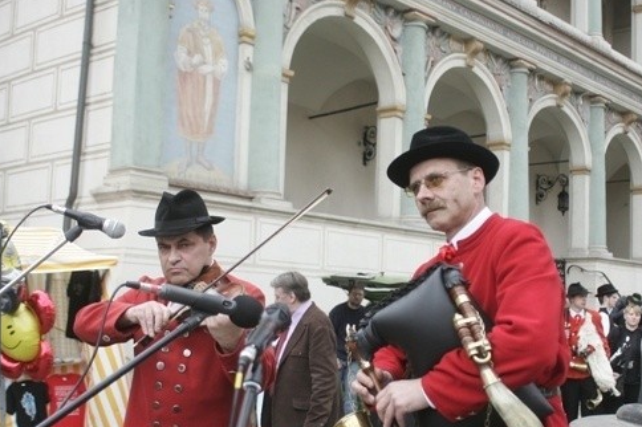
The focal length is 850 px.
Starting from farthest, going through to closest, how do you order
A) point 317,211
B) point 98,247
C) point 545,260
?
point 317,211, point 98,247, point 545,260

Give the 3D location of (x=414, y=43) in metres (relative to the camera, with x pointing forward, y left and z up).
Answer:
(16.03, -1.75, 3.18)

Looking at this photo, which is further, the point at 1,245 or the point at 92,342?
the point at 1,245

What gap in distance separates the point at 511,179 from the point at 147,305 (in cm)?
1621

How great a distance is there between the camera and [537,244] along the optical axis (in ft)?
8.26

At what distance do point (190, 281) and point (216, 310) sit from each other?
96cm

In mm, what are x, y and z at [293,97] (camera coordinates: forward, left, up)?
(19803, 626, 2675)

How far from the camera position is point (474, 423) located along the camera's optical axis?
7.91 feet

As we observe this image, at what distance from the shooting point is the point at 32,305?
26.1 feet

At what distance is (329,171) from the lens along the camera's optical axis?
20556mm

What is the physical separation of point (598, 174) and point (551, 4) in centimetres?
567

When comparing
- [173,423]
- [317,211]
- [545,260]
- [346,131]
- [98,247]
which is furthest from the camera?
[346,131]

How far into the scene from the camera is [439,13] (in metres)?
16.6

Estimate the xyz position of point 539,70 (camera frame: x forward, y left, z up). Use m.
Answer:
(19.55, -5.00, 3.26)

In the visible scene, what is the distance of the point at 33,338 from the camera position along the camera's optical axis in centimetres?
785

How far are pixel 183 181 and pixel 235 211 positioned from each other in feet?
2.75

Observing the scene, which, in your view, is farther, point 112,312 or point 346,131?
point 346,131

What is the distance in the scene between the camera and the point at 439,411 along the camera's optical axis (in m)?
2.39

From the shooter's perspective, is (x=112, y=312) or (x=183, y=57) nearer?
(x=112, y=312)

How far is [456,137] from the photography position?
9.01ft

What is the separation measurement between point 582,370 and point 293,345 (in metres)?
5.33

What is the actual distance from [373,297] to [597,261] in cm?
1179

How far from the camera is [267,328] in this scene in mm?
2296
